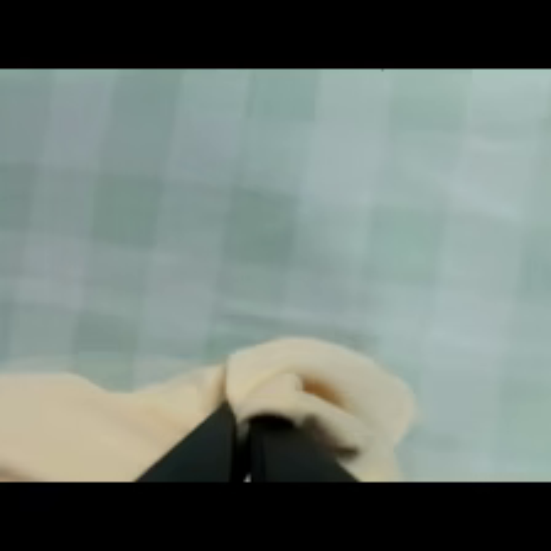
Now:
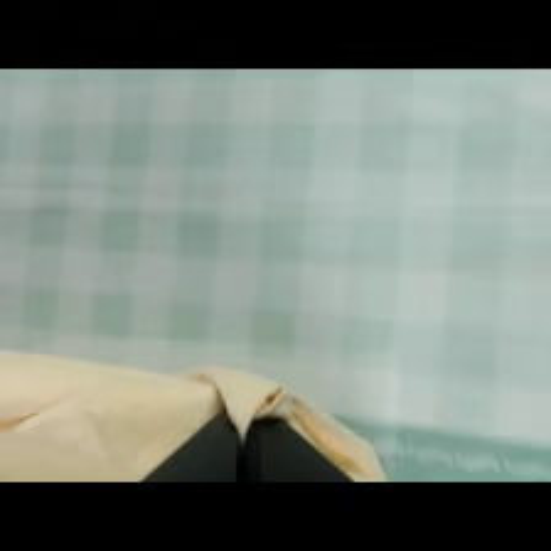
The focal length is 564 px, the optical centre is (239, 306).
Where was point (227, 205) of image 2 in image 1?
[125, 307]
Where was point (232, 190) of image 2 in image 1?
[133, 285]
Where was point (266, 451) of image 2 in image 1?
on the gripper
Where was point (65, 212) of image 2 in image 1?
out of view
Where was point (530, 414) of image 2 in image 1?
out of view
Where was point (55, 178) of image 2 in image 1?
out of view
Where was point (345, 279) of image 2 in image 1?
hidden
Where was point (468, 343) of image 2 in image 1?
out of view
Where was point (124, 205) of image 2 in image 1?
out of view
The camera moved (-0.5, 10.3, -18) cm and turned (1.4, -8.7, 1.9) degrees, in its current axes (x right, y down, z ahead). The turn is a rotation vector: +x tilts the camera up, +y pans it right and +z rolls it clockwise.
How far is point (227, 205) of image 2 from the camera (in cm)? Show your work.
Match in image 1: (125, 307)
Lens distortion: small
Corrected for the turn = (125, 307) rotated by (-1.4, 8.7, -1.9) degrees = (212, 323)
Parallax in y = 323 − 205 = 118 px
Pixels from centre = 323 − 306 = 17 px
Depth = (focal length × move down − pixels from centre × move ahead) ÷ parallax = (564 × 10.3 − 17 × (-18)) ÷ 118 = (5809.2 − (-306)) ÷ 118 = 6115.2 ÷ 118 = 51.8 cm
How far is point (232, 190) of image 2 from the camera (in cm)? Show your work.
Match in image 1: (133, 285)
Lens distortion: small
Corrected for the turn = (133, 285) rotated by (-1.4, 8.7, -1.9) degrees = (219, 301)
Parallax in y = 301 − 190 = 111 px
Pixels from centre = 301 − 306 = -5 px
Depth = (focal length × move down − pixels from centre × move ahead) ÷ parallax = (564 × 10.3 − (-5) × (-18)) ÷ 111 = (5809.2 − 90) ÷ 111 = 5719.2 ÷ 111 = 51.5 cm
